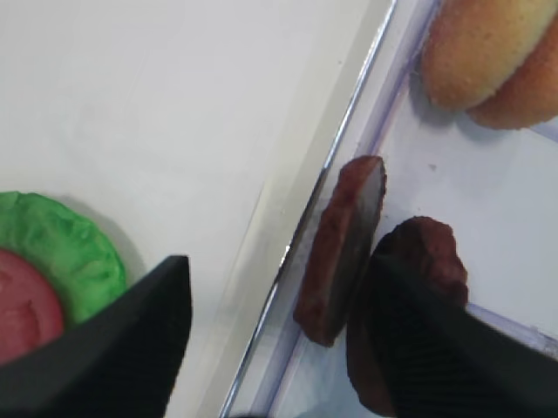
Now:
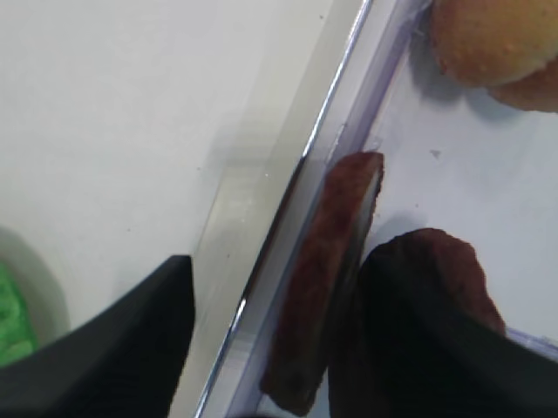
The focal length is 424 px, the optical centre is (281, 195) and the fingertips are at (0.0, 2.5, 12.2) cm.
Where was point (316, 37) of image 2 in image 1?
[336, 76]
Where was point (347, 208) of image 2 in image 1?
[352, 188]
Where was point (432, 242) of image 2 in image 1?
[420, 223]
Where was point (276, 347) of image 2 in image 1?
[305, 280]
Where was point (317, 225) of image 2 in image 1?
[333, 200]
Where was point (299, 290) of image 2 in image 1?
[320, 242]
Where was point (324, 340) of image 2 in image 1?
[338, 283]
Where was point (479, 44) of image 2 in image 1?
[449, 79]
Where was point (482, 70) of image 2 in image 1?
[453, 98]
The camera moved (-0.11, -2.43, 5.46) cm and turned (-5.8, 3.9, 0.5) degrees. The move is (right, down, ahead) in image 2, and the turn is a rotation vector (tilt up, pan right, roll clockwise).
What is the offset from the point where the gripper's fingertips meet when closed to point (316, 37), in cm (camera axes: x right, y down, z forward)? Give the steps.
Same point in image 1: (336, 76)
Lens distortion: small
Corrected for the turn = (336, 76) rotated by (5.8, -3.9, -0.5) degrees = (307, 29)
Shift in x = 307 - 316 = -9 px, too small to triangulate
Depth: about 19.1 cm
Right of the camera = (x - centre x) * depth / focal length = (316 - 281) * 19.1 / 424 = 1.6 cm
Down from the camera = (y - centre y) * depth / focal length = (37 - 195) * 19.1 / 424 = -7.1 cm
From the fingertips = (right, down, depth) - fingertips = (1.6, -7.1, 19.1) - (0.0, 2.5, 12.2) = (1.6, -9.6, 6.9) cm
Between the fingers? no
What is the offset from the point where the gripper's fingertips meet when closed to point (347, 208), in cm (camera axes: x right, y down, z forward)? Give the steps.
Same point in image 1: (352, 188)
Lens distortion: small
Corrected for the turn = (352, 188) rotated by (5.8, -3.9, -0.5) degrees = (323, 145)
Shift in y = 145 - 208 = -63 px
Pixels from centre = 145 - 195 = -50 px
Depth = (focal length * move down - pixels from centre * move ahead) / shift = (424 * (-2.43) - (-50) * 5.46) / (-63) = (-1030.32 - (-273)) / (-63) = -757.32 / (-63) = 12.0 cm
Right of the camera = (x - centre x) * depth / focal length = (347 - 281) * 12.0 / 424 = 1.9 cm
Down from the camera = (y - centre y) * depth / focal length = (208 - 195) * 12.0 / 424 = 0.4 cm
From the fingertips = (right, down, depth) - fingertips = (1.9, 0.4, 12.0) - (0.0, 2.5, 12.2) = (1.9, -2.1, -0.2) cm
Between the fingers? no
